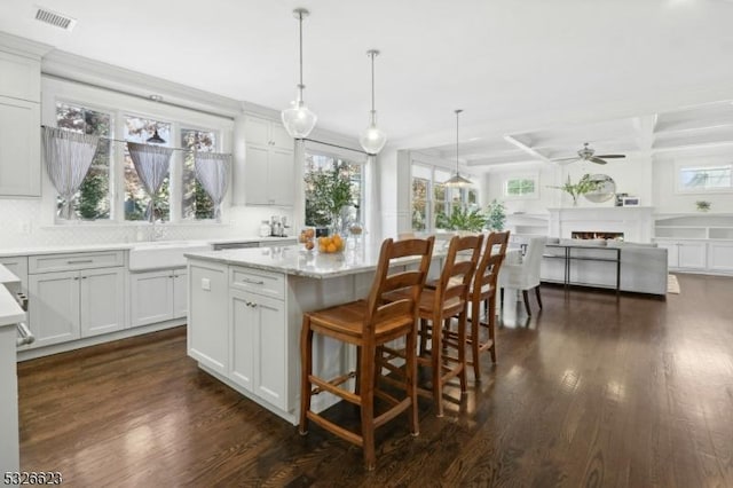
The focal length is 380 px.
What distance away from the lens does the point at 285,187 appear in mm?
5703

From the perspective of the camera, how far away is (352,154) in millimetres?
7277

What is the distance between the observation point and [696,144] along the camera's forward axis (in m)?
7.31

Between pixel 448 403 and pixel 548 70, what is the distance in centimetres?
355

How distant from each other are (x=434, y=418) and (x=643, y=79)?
435 centimetres

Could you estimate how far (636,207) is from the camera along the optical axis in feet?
28.5

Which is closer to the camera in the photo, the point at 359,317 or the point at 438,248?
the point at 359,317

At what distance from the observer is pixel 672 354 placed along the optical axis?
3309 millimetres

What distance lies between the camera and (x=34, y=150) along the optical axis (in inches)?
135

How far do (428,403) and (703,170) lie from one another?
9.76 metres

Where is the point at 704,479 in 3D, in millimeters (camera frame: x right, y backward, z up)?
(1547, -1738, -1076)

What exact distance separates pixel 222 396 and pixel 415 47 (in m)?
3.30

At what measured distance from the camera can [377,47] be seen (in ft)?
11.5

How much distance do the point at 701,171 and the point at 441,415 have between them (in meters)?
9.82

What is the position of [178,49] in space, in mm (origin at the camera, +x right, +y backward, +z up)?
(-1760, -3553, 1813)

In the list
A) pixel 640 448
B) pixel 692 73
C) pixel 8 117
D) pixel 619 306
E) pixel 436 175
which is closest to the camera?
pixel 640 448

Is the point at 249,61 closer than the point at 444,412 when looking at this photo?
No

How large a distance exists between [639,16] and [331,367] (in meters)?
3.52

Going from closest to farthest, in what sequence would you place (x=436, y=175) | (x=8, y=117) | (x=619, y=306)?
(x=8, y=117), (x=619, y=306), (x=436, y=175)

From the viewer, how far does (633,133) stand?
671 cm

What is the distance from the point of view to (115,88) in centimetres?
412

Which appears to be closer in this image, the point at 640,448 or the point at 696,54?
the point at 640,448

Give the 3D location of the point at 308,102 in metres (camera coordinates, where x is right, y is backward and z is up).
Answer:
(-0.78, -5.13, 1.91)
